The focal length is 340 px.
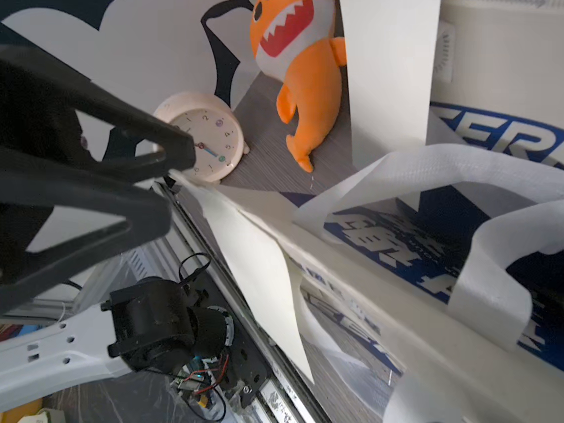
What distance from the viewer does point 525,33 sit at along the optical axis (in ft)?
0.44

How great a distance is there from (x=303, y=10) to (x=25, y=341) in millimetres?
448

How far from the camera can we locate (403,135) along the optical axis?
19.1 cm

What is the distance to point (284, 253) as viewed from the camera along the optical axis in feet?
0.47

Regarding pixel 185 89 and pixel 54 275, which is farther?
pixel 185 89

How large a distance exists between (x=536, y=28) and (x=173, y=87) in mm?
559

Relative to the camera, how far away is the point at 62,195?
0.418ft

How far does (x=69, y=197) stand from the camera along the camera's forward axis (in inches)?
5.07

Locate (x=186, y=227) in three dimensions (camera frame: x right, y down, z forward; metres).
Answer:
(-0.154, 0.028, 0.589)

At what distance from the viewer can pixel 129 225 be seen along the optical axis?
0.14 metres

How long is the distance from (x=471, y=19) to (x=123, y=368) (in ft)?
1.31

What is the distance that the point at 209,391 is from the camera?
1.453 feet

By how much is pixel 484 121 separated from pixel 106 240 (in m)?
0.20

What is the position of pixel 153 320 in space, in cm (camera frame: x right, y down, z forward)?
(-13.0, 10.7, 36.0)

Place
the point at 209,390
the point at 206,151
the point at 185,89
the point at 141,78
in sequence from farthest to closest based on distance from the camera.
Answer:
the point at 185,89, the point at 141,78, the point at 206,151, the point at 209,390

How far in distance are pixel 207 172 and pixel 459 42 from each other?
0.44 metres

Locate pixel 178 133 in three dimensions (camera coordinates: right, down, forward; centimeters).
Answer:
(-4.9, -3.4, 17.9)

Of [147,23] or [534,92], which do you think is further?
[147,23]

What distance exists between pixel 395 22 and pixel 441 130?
0.06 meters

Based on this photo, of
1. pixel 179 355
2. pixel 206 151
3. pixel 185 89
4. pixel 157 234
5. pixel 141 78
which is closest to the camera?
pixel 157 234

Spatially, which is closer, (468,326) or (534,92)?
(468,326)

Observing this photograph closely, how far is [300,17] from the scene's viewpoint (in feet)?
1.43

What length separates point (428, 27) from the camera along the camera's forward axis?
0.15 meters
